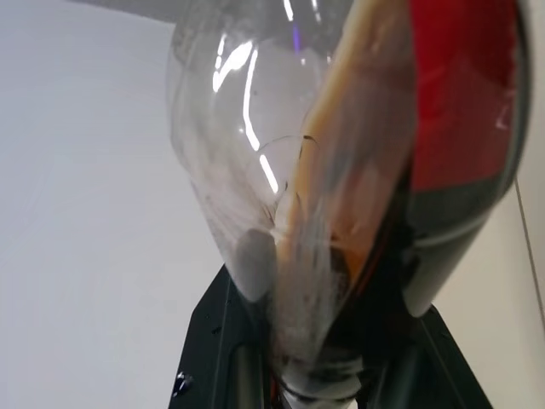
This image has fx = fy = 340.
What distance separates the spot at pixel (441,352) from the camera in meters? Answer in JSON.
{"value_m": 0.065}
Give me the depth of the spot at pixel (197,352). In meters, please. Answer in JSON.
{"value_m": 0.060}
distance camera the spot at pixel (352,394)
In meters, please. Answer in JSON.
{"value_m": 0.073}
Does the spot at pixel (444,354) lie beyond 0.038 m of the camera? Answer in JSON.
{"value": true}
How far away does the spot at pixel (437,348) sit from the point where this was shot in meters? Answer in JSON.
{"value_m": 0.066}
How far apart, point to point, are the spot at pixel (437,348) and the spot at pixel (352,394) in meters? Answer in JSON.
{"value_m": 0.021}
